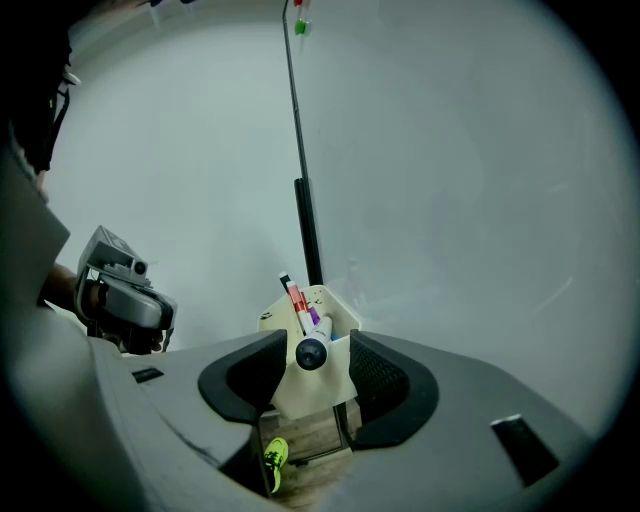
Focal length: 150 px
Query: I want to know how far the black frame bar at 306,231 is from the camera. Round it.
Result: Roughly 9 inches.
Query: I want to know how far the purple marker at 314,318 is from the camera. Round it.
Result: Roughly 8 inches.
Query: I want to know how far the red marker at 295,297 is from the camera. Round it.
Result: Roughly 8 inches.
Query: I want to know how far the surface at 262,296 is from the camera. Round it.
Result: Roughly 20 inches.
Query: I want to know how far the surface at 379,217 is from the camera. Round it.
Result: Roughly 3 inches.
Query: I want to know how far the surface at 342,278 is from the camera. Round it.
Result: Roughly 6 inches.
